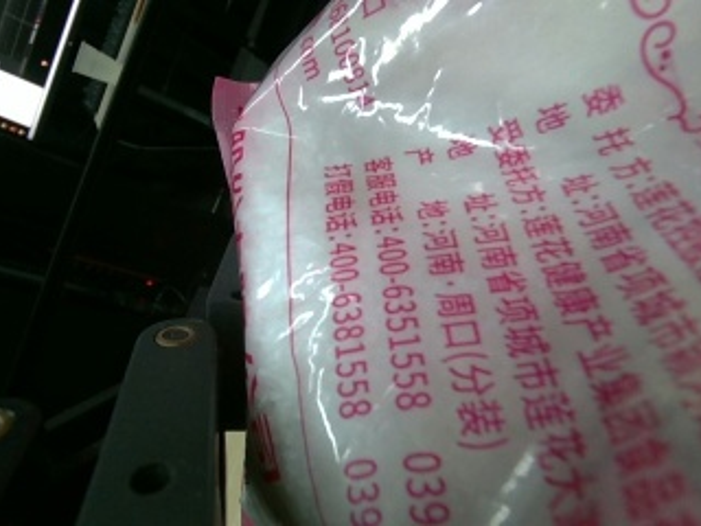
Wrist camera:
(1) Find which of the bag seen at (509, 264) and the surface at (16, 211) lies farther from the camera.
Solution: the surface at (16, 211)
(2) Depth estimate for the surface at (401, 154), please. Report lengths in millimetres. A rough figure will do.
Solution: 88 mm
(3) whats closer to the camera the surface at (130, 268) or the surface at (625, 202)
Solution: the surface at (625, 202)
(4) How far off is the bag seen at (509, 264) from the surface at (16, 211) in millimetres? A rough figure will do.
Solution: 2282 mm
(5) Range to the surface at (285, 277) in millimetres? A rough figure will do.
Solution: 80 mm
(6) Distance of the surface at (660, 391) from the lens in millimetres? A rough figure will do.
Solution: 63 mm
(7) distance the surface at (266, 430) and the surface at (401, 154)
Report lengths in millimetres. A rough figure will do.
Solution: 53 mm
